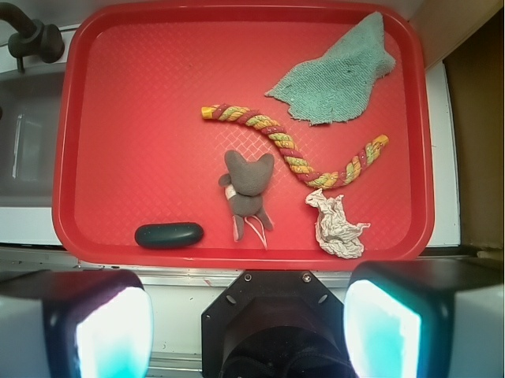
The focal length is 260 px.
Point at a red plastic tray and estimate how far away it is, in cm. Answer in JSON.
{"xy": [119, 119], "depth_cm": 29.3}
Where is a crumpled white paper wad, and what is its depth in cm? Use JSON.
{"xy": [338, 224], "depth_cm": 24.8}
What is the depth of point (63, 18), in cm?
30.6
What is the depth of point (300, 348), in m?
0.179
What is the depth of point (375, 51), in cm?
26.6
